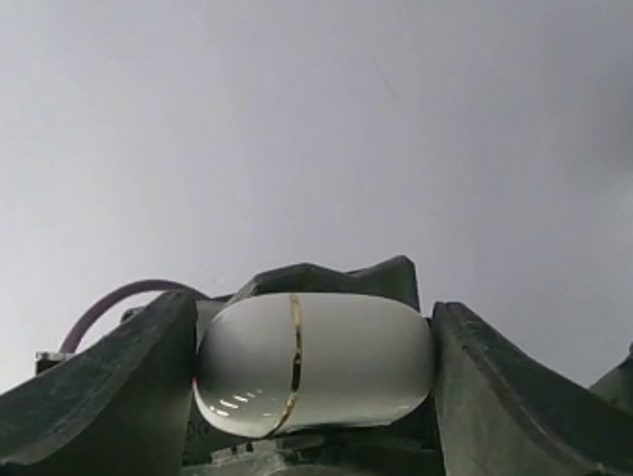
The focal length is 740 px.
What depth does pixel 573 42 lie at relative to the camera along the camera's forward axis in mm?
623

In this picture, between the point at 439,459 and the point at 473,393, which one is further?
the point at 439,459

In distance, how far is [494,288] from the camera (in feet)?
2.306

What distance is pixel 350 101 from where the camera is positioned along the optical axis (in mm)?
638

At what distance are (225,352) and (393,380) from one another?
0.029 meters

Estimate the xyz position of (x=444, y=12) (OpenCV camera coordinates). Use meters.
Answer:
(0.107, -0.188, 0.613)

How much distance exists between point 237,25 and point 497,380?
559 millimetres

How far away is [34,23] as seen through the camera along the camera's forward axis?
1.997 feet

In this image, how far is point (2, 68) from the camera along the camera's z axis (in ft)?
2.035

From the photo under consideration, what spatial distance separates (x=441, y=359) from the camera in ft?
0.441

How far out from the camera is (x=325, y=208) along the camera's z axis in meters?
0.671

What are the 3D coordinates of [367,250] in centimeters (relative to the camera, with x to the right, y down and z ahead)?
(4.7, 1.1, 68.6)

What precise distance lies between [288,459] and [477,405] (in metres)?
0.062

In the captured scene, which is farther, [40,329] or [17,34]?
[40,329]

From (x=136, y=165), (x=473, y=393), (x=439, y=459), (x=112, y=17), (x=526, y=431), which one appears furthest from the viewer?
(x=136, y=165)

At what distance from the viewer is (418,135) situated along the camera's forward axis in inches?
25.59

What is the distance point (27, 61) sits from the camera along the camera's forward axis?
0.619 m

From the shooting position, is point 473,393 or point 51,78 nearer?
point 473,393

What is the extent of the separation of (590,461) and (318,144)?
0.592 meters

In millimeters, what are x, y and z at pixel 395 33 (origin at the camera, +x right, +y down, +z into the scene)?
(67, -172, 619)

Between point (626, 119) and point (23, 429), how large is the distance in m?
0.654

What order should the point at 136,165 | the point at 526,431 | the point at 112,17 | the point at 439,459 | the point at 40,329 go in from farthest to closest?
the point at 40,329 → the point at 136,165 → the point at 112,17 → the point at 439,459 → the point at 526,431

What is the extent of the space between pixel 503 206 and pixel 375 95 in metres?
0.158
